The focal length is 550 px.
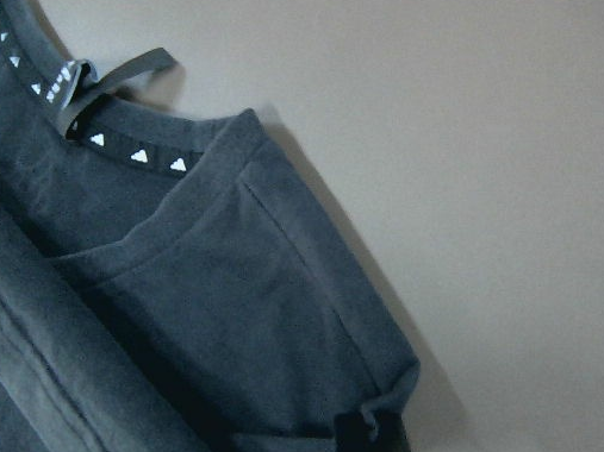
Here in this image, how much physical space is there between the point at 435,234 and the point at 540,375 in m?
0.052

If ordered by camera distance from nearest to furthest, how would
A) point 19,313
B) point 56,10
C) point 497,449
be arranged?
1. point 497,449
2. point 19,313
3. point 56,10

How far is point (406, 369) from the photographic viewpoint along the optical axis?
0.170m

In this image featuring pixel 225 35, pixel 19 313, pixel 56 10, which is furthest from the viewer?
pixel 56 10

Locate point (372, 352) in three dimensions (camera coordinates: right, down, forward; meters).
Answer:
(0.023, 0.041, 0.175)

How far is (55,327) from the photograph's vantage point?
0.197 m

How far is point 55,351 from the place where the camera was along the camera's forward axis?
193 millimetres

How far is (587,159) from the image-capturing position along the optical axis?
0.534 ft

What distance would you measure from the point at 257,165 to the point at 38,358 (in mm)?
102

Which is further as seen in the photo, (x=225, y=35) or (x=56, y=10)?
(x=56, y=10)

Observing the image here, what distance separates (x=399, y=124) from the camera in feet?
0.638

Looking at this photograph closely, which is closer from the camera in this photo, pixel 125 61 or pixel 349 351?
pixel 349 351

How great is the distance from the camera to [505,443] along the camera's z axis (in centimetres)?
15.0

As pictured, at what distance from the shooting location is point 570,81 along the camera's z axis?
17.4 cm

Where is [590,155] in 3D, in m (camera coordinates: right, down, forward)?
(0.087, -0.021, 0.163)

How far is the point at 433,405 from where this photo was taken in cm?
16.2

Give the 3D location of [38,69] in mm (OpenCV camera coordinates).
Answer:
(-124, -74, 269)

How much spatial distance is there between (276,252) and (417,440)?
0.256ft

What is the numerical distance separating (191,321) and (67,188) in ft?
0.291

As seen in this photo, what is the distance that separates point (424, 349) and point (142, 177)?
0.135 meters

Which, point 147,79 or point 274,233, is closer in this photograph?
point 274,233

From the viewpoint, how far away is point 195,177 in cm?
20.9

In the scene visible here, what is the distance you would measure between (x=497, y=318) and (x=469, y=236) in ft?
0.088
